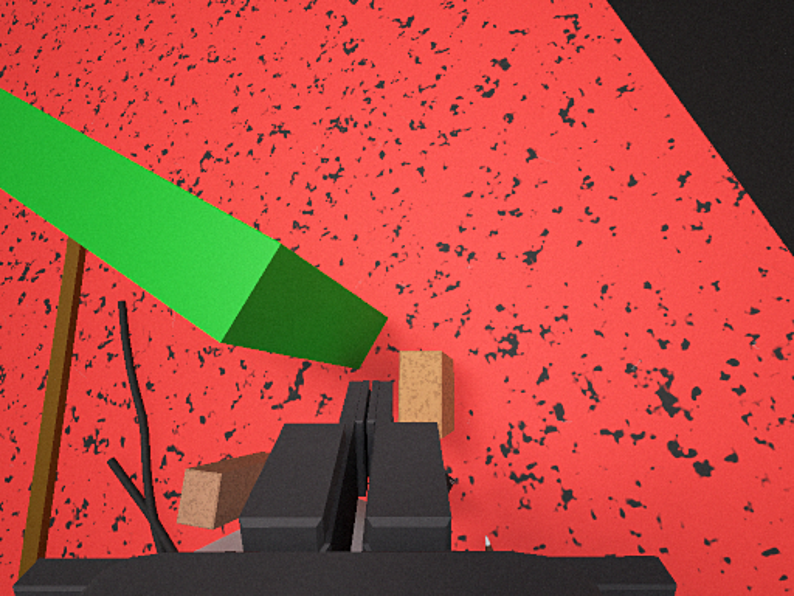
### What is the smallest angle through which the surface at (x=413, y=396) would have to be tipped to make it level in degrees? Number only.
0

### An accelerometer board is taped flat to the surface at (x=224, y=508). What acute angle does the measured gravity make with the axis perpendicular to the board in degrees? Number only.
89

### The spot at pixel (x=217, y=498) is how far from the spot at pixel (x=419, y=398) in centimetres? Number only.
10.6

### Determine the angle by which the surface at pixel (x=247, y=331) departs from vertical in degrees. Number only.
0

